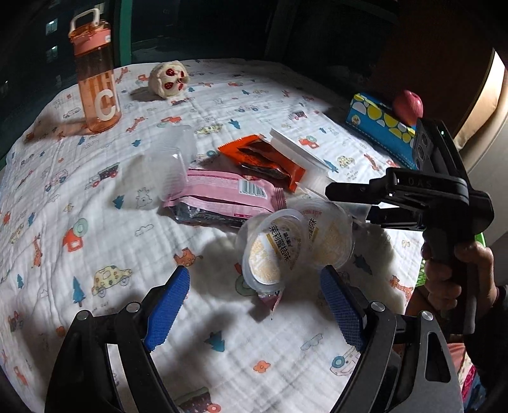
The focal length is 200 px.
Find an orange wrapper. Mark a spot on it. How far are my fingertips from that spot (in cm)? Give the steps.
Where the fingertips would meet: pixel (253, 267), depth ≈ 13.1 cm
Orange wrapper: pixel (249, 152), depth ≈ 23.0 cm
Ahead = object depth - fingertip depth = 23.0 - 13.1 = 9.9 cm
Right of the fingertips ≈ -0.4 cm
Down from the fingertips ≈ -11.2 cm
Distance = √(ahead² + right² + down²) = √(9.9² + (-0.4)² + (-11.2)²) = 15.0 cm
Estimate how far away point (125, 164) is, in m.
0.219
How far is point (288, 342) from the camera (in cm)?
14.0
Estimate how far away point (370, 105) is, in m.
0.324
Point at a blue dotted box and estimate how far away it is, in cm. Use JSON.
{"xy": [367, 116], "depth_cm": 34.8}
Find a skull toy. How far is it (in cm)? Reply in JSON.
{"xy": [168, 79], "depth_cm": 29.3}
